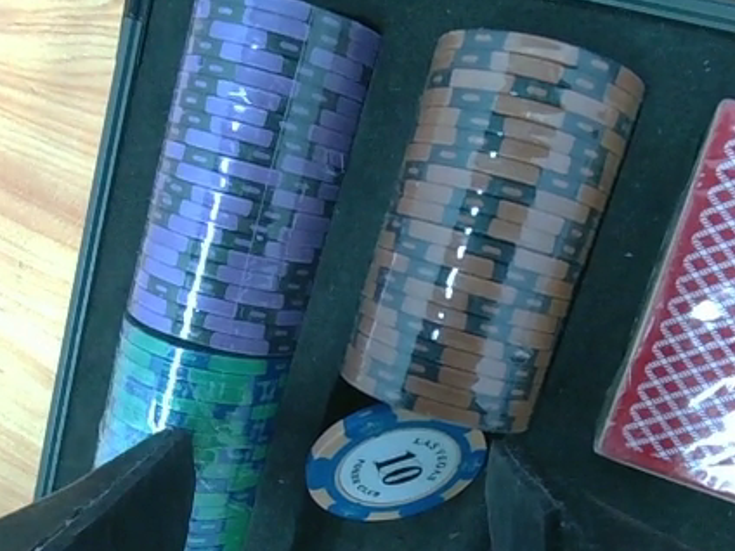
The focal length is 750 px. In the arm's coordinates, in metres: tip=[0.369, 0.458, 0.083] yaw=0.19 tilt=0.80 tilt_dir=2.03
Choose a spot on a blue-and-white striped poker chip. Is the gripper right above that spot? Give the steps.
Blue-and-white striped poker chip: pixel (396, 465)
Going straight down, the gripper lands at: (340, 446)
Offset right in the picture ≈ 0.008 m
Offset up in the picture ≈ -0.006 m
Picture right, in the arm's axes = (cos(yaw), sin(yaw)) = (cos(0.19), sin(0.19)) = (0.982, 0.189)
Picture up, in the arm's axes = (-sin(yaw), cos(yaw)) = (-0.189, 0.982)
Move = offset right · picture right + offset up · picture up = 0.008 · (0.982, 0.189) + (-0.006) · (-0.189, 0.982) = (0.009, -0.004) m
New position = tip + move = (0.369, 0.458) + (0.009, -0.004) = (0.378, 0.454) m
Distance to move = √(0.009² + (-0.004)²) = 0.010 m
Lined up (within 0.02 m)? 0.010 < 0.02, so yes
